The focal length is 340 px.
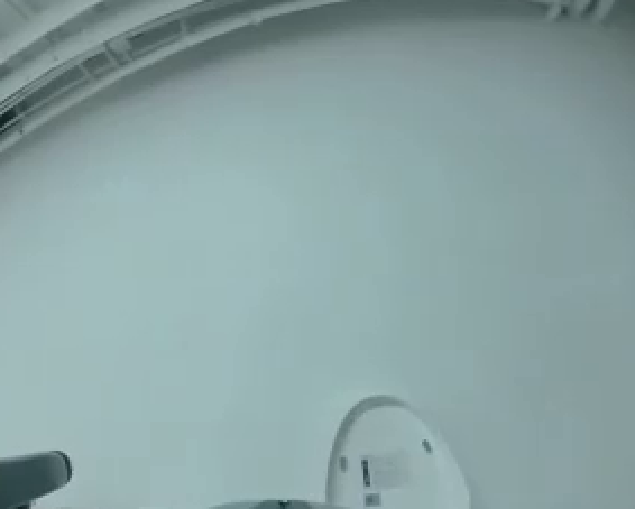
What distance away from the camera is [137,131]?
142.4 centimetres

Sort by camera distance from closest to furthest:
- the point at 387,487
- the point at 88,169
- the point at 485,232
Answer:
the point at 387,487 < the point at 485,232 < the point at 88,169

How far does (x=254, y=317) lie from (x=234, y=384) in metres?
0.244

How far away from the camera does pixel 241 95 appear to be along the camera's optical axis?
142.2 cm

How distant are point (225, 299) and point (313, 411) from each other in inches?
19.49

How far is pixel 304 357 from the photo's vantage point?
42.33 inches

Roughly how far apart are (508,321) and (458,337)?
0.189 meters

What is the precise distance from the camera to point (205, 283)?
1.180m

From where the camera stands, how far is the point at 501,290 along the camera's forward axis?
1.101 m

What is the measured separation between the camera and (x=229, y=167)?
131.7cm

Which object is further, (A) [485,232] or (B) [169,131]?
(B) [169,131]

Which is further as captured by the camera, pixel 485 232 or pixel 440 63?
pixel 440 63

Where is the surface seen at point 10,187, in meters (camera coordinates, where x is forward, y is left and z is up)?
(1.434, 1.601, 0.454)

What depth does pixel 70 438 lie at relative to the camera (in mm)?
1028

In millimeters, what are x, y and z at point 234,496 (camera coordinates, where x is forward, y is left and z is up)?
(938, 282, -822)

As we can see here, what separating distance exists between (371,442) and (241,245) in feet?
2.649

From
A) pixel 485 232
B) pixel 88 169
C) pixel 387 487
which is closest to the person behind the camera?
pixel 387 487

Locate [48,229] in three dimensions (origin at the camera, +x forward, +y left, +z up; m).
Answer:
(1.324, 1.229, 0.176)

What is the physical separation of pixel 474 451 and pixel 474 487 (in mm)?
126

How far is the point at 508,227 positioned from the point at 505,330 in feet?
1.217

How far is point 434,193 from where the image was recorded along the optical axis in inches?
48.11

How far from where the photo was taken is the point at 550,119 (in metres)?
1.307

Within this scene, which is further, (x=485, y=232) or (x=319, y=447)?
(x=485, y=232)
